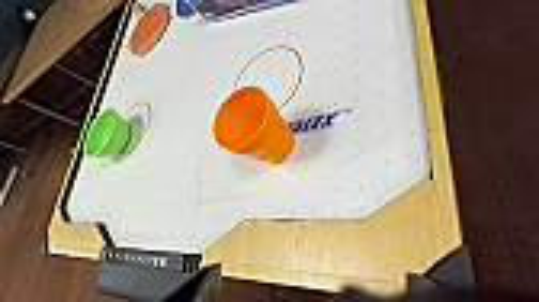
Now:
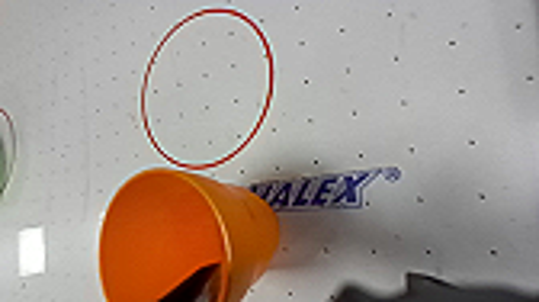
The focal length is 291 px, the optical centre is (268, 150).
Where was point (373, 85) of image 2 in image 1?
[345, 75]
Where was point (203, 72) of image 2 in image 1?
[268, 75]
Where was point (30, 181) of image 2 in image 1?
[156, 139]
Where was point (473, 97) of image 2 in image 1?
[384, 77]
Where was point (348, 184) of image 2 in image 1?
[328, 117]
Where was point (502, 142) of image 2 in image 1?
[393, 93]
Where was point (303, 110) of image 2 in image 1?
[313, 88]
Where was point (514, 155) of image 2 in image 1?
[397, 98]
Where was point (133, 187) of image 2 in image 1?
[233, 100]
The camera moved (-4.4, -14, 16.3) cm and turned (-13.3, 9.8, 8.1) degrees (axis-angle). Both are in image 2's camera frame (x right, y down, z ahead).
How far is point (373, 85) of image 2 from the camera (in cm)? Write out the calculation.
Match in image 1: (345, 75)
Lens distortion: small
Corrected for the turn = (345, 75) rotated by (13.3, -9.8, -8.1) degrees = (281, -7)
Shift in x = 281 - 373 = -92 px
Pixels from centre = 281 - 268 = 13 px
Depth = (focal length * move right - pixels from centre * move ahead) / shift = (291 * (-4.4) - 13 * 16.3) / (-92) = (-1280.4 - 211.9) / (-92) = -1492.3 / (-92) = 16.2 cm
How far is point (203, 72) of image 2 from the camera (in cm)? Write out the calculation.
Match in image 1: (268, 75)
Lens distortion: small
Corrected for the turn = (268, 75) rotated by (13.3, -9.8, -8.1) degrees = (198, -1)
Shift in y = -1 - 72 = -73 px
Pixels from centre = -1 - 150 = -151 px
Depth = (focal length * move down - pixels from centre * move ahead) / shift = (291 * (-14) - (-151) * 16.3) / (-73) = (-4074 - (-2461.3)) / (-73) = -1612.7 / (-73) = 22.1 cm
